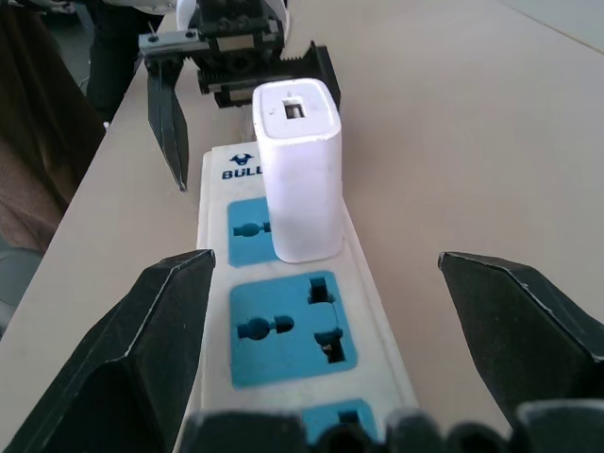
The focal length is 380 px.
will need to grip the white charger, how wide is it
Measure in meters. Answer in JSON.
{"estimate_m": 0.023}
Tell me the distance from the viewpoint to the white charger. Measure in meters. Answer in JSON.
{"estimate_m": 0.108}
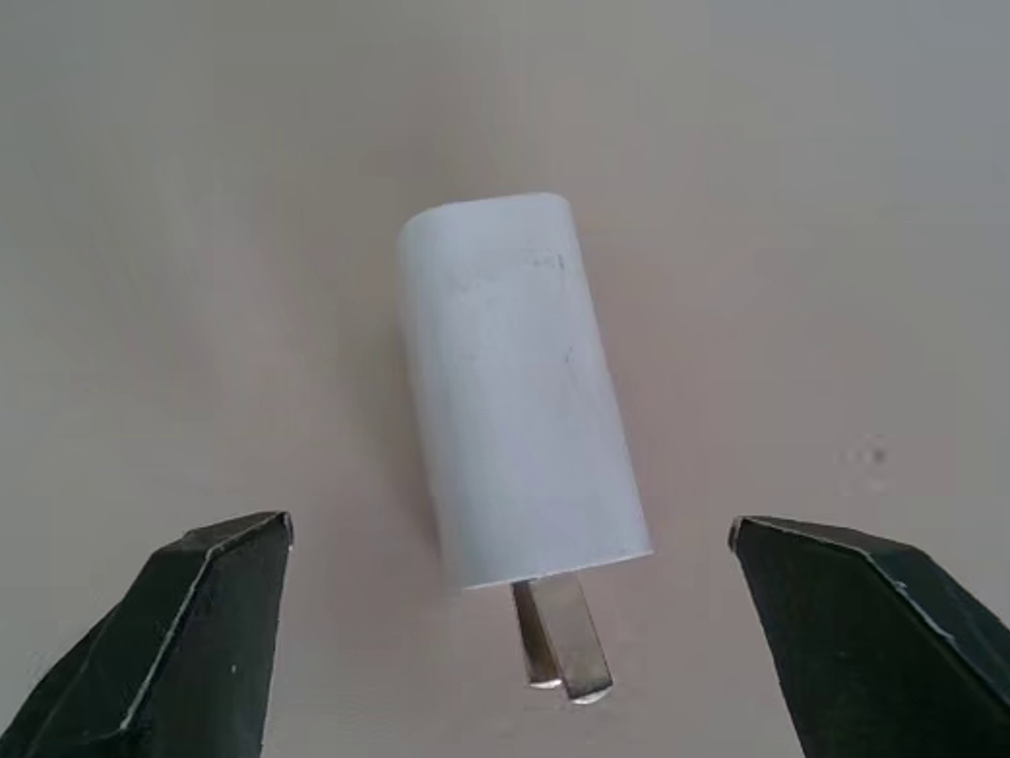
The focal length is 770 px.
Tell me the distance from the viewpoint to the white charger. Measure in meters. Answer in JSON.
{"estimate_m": 0.113}
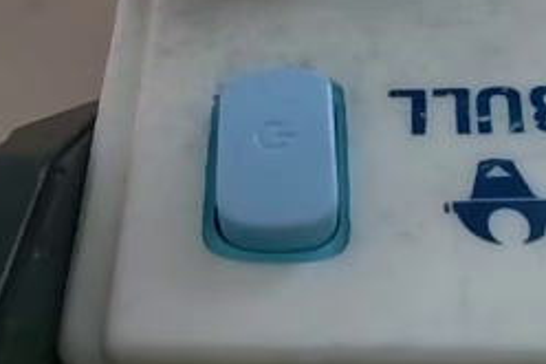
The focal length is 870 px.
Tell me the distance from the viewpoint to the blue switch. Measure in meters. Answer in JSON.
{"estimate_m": 0.078}
